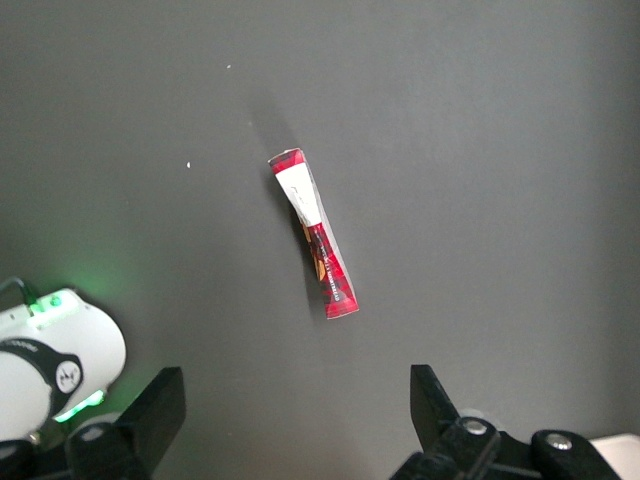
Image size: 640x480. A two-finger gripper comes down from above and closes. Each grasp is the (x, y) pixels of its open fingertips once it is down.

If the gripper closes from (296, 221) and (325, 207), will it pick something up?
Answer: Yes

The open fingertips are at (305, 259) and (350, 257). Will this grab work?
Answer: Yes

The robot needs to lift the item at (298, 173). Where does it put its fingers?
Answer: [[304, 238], [334, 228]]

